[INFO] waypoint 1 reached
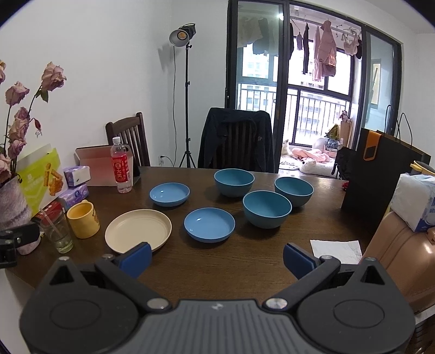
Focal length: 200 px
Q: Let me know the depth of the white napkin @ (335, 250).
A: 51.2 cm.
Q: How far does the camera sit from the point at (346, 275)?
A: 7.4 cm.
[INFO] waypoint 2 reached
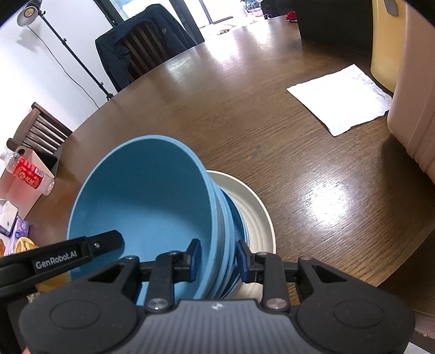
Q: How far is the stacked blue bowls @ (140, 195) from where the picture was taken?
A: 17.9 cm.
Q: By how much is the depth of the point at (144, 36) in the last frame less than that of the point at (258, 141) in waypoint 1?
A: 59.9 cm.
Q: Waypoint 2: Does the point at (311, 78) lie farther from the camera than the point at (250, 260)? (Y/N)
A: Y.
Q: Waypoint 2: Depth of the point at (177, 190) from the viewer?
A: 16.8 cm.
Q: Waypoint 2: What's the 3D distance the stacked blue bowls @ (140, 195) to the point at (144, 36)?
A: 127.4 cm.
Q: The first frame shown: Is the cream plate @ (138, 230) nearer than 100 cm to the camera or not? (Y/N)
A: Y.
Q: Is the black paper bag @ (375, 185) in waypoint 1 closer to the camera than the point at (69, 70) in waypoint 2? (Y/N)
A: Y.
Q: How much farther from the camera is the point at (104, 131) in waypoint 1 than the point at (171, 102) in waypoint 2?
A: 57.5 cm.
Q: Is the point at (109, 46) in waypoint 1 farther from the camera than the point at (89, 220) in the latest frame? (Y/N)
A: Y.
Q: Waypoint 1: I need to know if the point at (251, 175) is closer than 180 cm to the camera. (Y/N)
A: Y.
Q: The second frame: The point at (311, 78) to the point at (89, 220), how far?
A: 41.8 cm.
